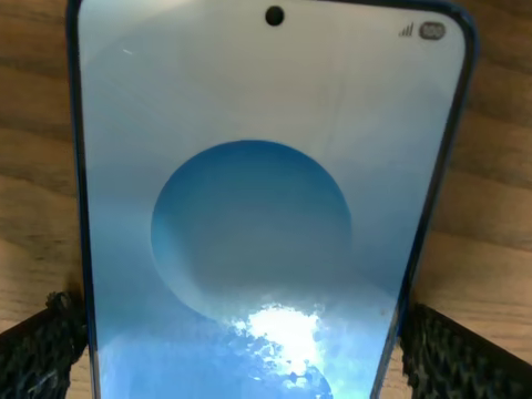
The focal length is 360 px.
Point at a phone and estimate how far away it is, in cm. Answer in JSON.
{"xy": [266, 109], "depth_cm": 7.0}
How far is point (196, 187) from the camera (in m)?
0.075
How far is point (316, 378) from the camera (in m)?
0.092
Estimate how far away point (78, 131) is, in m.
0.073
